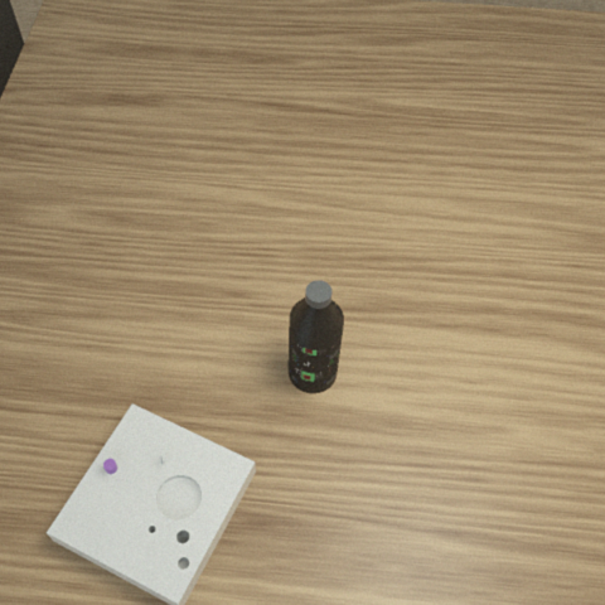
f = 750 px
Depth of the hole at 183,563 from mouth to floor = 15 millimeters
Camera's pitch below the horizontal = 57 degrees
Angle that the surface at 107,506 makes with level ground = 0 degrees
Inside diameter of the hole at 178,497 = 53 millimeters
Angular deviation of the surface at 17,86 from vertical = 90 degrees
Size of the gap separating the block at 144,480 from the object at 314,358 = 124 millimeters
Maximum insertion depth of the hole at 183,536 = 28 millimeters
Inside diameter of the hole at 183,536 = 15 millimeters
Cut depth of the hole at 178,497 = 8 millimeters
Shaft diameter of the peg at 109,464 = 15 millimeters
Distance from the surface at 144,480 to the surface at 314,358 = 247 millimeters
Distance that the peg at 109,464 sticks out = 13 millimeters
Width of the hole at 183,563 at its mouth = 13 millimeters
